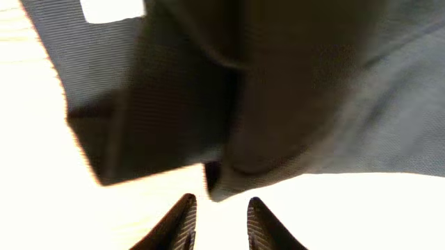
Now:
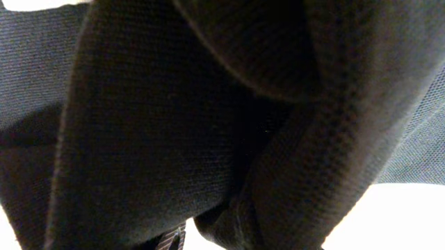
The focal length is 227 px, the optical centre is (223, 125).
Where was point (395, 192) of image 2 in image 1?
[400, 189]
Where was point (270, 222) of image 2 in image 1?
on the gripper
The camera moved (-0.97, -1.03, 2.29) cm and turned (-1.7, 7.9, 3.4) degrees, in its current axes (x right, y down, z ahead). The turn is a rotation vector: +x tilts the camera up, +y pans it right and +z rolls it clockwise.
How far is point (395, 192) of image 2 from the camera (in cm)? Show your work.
Match in image 1: (400, 189)
Lens distortion: small
Corrected for the turn = (400, 189) rotated by (1.7, -7.9, -3.4) degrees = (356, 168)
Shift in x = 356 − 395 = -39 px
Pixels from centre = 356 − 223 = 133 px
Depth = (focal length × move right − pixels from centre × move ahead) / shift = (227 × (-0.97) − 133 × 2.29) / (-39) = (-220.19 − 304.57) / (-39) = -524.76 / (-39) = 13.5 cm
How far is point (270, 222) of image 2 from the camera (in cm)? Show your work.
Match in image 1: it moves with the camera, so can't triangulate
Estimated depth ≈ 5.7 cm
